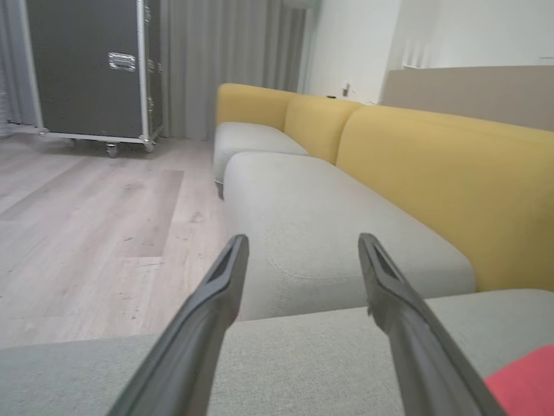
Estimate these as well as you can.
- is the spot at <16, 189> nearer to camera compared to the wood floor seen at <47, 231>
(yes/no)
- no
